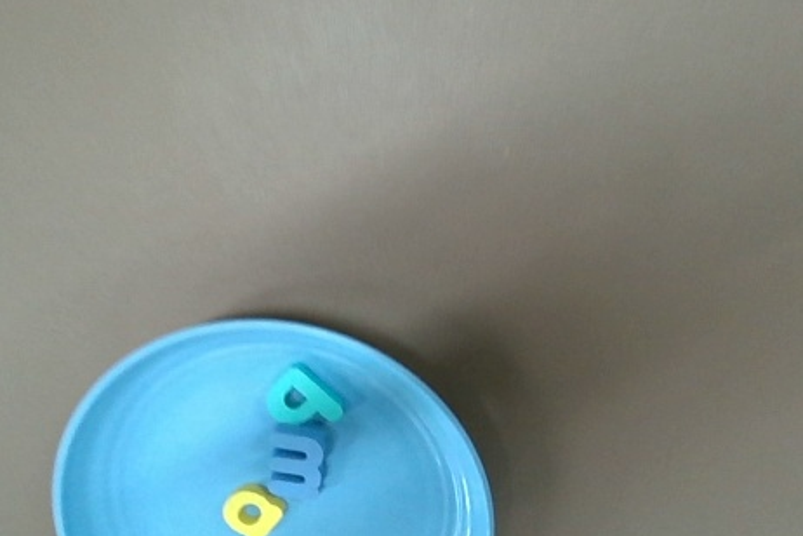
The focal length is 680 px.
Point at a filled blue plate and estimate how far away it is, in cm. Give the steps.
Position in the image: (132, 451)
Edge pixels: (53, 511), (492, 511)
Span in pixels = 492 - 53 = 439 px
True span ≈ 19.6 cm
Distance = focal length * true span / span in pixels = 680 * 19.6 / 439 = 30.4 cm
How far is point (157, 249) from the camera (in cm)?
28.8
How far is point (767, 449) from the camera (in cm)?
30.6
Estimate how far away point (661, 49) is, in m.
0.257
